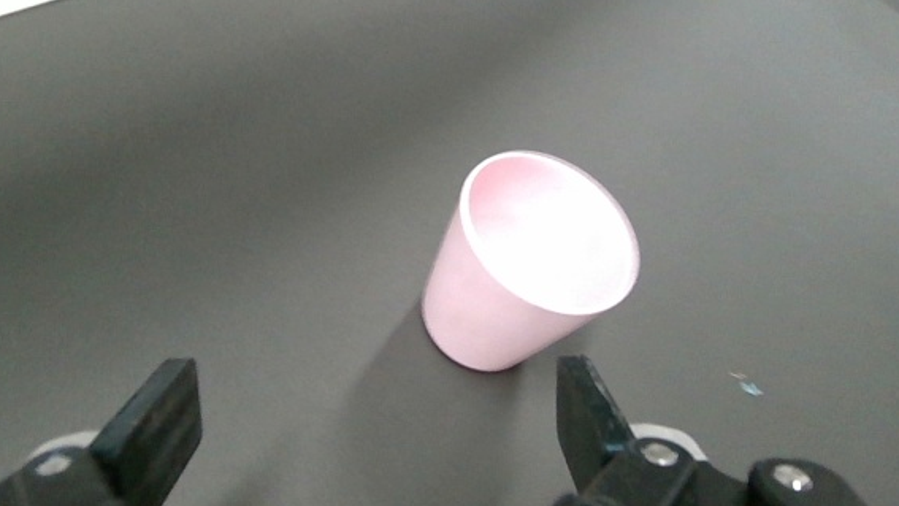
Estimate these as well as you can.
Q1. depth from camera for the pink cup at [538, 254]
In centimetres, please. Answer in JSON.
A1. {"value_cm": 28.3}

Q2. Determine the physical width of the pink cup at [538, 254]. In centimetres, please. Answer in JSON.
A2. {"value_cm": 7.0}

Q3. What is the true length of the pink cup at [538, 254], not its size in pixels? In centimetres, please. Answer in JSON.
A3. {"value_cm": 9.8}

